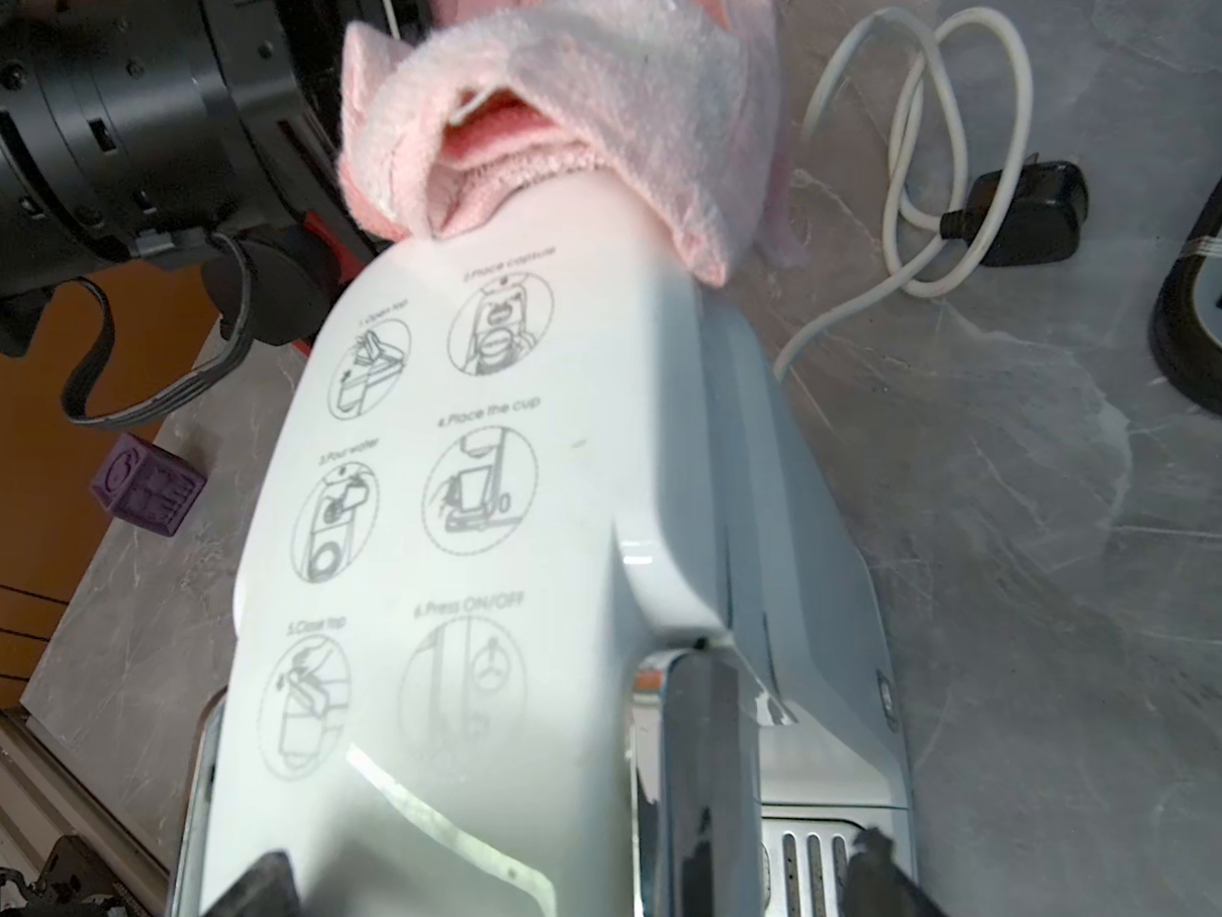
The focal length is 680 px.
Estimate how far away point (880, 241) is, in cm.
37.0
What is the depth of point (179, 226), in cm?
18.1
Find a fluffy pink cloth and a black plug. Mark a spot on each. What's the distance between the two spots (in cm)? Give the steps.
Fluffy pink cloth: pixel (565, 72), depth ≈ 12.2 cm
Black plug: pixel (1036, 236), depth ≈ 31.3 cm
Offset across the image ≈ 21.9 cm
Depth offset = 31.3 − 12.2 = 19.1 cm
Straight-line distance = √(offset across the image² + depth offset²) = √(21.9² + 19.1²) = 29.1 cm
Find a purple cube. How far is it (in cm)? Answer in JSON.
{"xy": [147, 484], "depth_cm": 56.0}
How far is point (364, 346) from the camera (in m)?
0.14
